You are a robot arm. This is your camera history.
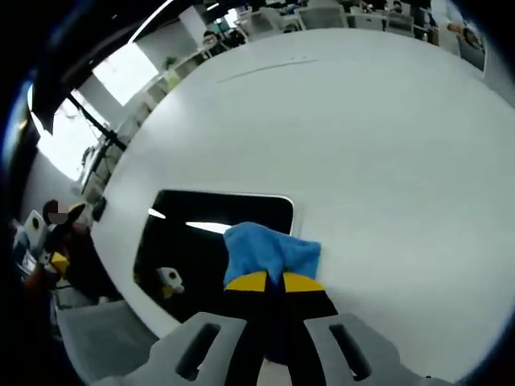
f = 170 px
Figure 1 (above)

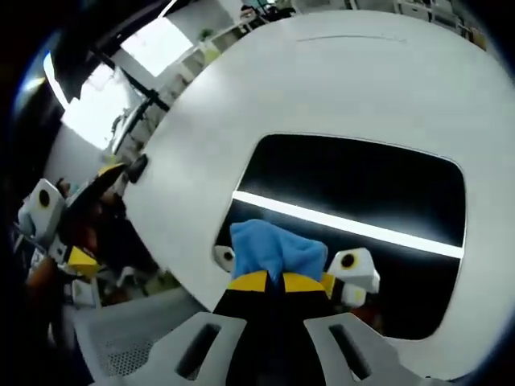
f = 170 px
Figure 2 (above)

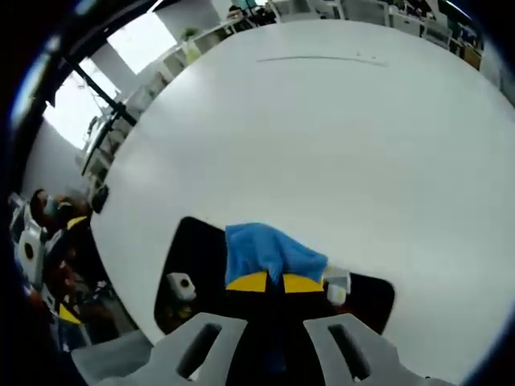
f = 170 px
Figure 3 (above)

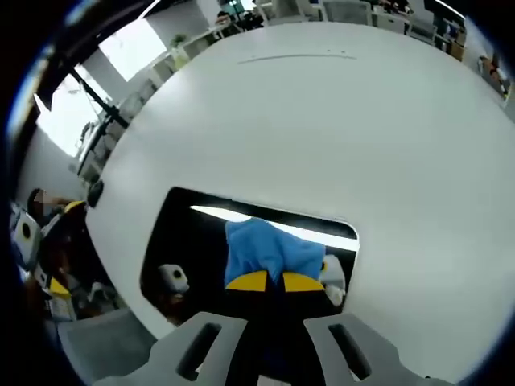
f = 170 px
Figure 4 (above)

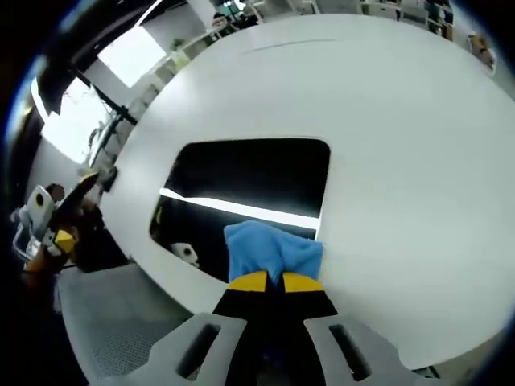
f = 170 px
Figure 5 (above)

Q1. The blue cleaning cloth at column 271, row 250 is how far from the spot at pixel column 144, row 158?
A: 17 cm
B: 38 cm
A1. B

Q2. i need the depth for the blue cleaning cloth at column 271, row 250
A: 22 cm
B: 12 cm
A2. B

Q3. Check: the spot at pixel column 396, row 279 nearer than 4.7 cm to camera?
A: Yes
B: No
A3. B

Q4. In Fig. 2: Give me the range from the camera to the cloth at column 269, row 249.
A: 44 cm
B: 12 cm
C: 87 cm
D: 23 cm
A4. B

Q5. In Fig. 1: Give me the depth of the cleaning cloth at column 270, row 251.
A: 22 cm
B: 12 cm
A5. B

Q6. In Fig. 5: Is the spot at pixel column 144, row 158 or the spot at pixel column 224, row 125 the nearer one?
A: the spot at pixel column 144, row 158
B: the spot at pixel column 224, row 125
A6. B

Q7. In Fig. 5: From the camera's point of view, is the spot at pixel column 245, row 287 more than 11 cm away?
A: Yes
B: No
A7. B

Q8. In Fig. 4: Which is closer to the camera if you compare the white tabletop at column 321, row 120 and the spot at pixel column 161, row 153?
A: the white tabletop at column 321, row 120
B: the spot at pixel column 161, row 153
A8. A

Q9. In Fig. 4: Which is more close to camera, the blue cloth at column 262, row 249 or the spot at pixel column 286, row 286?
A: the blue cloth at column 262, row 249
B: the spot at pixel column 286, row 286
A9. B

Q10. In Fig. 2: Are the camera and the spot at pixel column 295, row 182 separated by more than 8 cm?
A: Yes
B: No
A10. A

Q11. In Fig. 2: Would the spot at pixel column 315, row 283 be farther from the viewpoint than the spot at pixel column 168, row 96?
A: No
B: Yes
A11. A

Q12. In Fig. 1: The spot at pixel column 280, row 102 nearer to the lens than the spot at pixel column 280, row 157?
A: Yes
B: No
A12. B

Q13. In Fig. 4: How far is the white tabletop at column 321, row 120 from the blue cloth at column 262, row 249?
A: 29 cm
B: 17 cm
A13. B

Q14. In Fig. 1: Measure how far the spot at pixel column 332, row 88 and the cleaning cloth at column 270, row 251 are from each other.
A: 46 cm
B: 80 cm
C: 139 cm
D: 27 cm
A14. D

